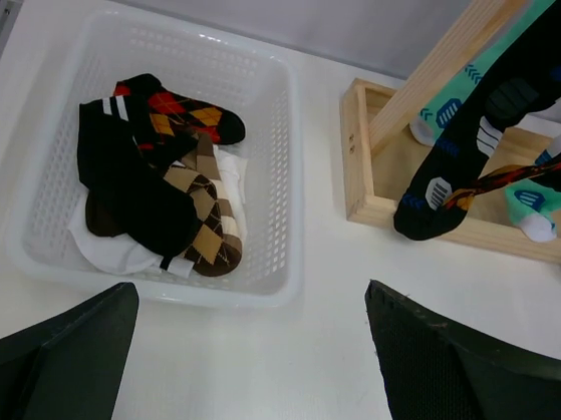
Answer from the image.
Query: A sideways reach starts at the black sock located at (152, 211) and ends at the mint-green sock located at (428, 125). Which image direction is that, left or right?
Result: Right.
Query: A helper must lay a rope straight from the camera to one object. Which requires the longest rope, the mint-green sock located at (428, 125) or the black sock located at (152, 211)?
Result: The mint-green sock.
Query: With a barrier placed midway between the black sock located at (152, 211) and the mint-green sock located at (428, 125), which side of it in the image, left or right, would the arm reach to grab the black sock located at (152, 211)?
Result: Left.
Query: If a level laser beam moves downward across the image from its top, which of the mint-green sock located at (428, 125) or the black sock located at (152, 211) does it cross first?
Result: The mint-green sock.
